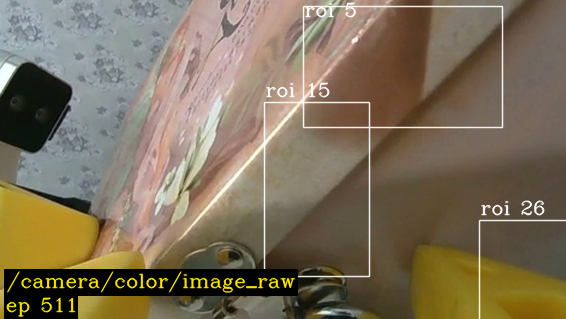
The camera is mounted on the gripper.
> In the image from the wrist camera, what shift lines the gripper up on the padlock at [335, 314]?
Right: 11 millimetres; down: 6 millimetres.
